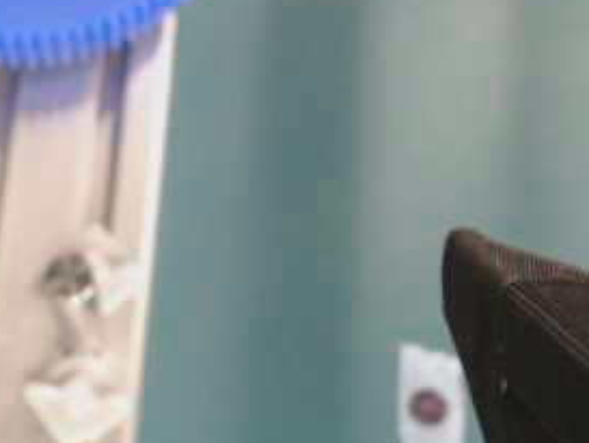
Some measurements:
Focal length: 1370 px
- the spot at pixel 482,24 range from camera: 41.7 centimetres
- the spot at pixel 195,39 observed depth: 40.9 centimetres
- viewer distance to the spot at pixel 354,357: 37.7 centimetres
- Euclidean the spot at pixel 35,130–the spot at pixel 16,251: 3.5 centimetres
